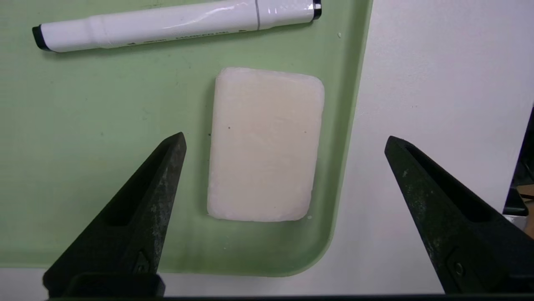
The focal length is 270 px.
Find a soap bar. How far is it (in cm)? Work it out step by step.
Pixel: (265, 144)
Endpoints: (258, 221), (271, 71)
Size in pixels = √((271 - 258)² + (221 - 71)²) = 151 px
Real size ≈ 8.4 cm
Depth = focal length × real size / size in pixels = 270 × 8.4 / 151 = 15.0 cm
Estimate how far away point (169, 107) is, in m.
0.164
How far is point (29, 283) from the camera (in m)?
0.177
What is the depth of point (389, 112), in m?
0.182
